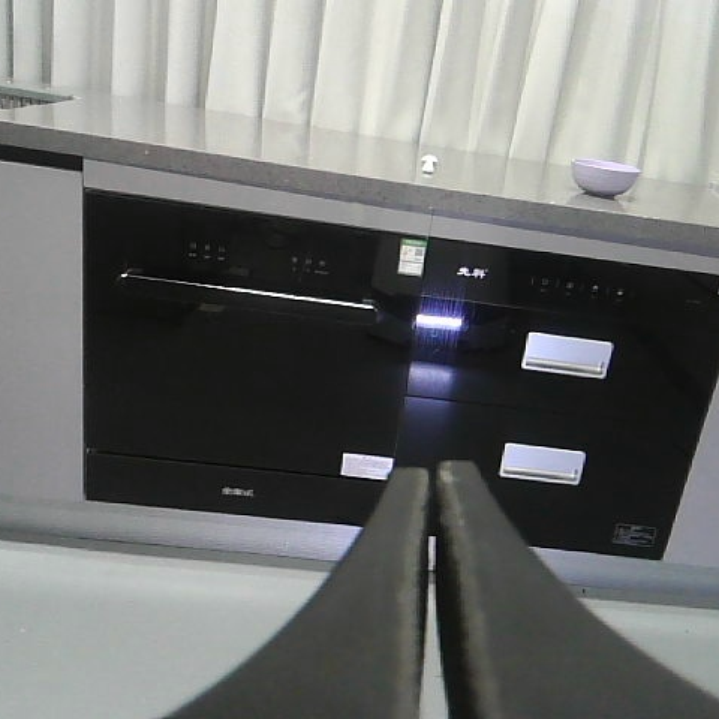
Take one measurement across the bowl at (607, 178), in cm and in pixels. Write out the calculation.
Physical size ≈ 11.3 cm
Opposite edges: (572, 172), (633, 183)
Size in pixels = √((633 − 572)² + (183 − 172)²) = 62 px
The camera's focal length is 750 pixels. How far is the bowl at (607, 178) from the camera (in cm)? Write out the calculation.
Depth = focal length × physical size / size in pixels = 750 × 11.3 / 62 = 136.7 cm
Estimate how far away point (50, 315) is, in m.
1.319
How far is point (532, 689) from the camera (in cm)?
6.2
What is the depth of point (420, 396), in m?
1.413
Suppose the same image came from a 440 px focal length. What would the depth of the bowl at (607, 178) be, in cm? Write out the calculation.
Depth = focal length × physical size / size in pixels = 440 × 11.3 / 62 = 80.2 cm
